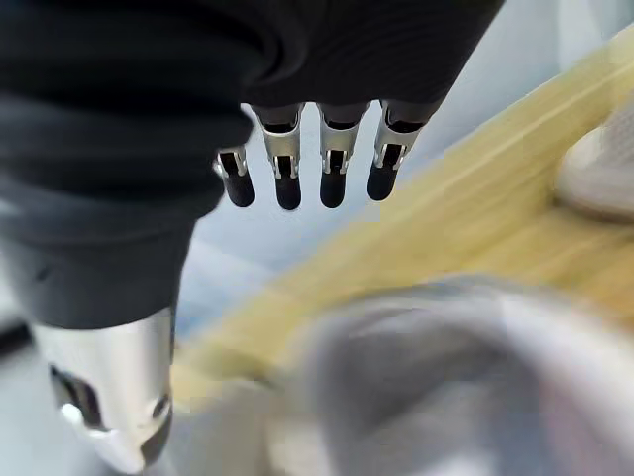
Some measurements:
How far into the scene is pixel (110, 202), counting from the camera? 5.0 centimetres
I want to know how far pixel (406, 46) is from pixel (110, 202). 6.3 centimetres
Depth reading at pixel (146, 122)? 4.7 centimetres
Identify whichever of pixel (406, 46) and pixel (615, 455) lies farther from the camera. pixel (615, 455)
Compare pixel (239, 442) with pixel (109, 171): which one is closer to the camera? pixel (109, 171)
Distance from pixel (71, 343) to pixel (239, 442)? 14.1 centimetres
